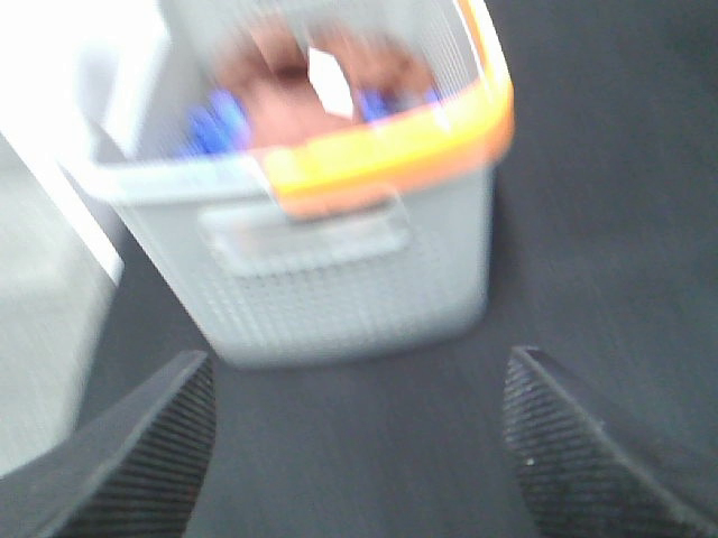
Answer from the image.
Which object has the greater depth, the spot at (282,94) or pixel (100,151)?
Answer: the spot at (282,94)
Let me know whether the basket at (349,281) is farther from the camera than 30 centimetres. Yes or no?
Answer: yes
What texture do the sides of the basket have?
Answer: The sides have a fine, grid-like texture of small repeated marks.
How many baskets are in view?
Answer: There is one basket in view.
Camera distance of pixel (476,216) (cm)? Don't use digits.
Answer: thirty-seven centimetres
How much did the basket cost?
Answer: The photo can't show what the basket cost, so I can't tell.
